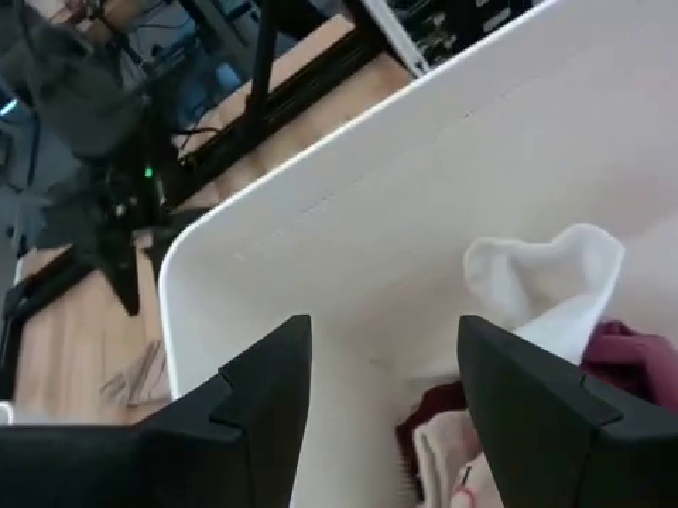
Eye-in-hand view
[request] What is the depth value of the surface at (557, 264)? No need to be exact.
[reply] 23 centimetres
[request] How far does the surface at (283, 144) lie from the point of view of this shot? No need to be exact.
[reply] 66 centimetres
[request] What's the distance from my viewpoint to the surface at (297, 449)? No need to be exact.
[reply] 9 centimetres
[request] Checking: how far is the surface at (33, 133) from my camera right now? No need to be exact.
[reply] 360 centimetres
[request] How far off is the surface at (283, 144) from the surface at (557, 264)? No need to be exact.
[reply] 50 centimetres
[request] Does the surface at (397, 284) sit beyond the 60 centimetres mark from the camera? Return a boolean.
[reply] false
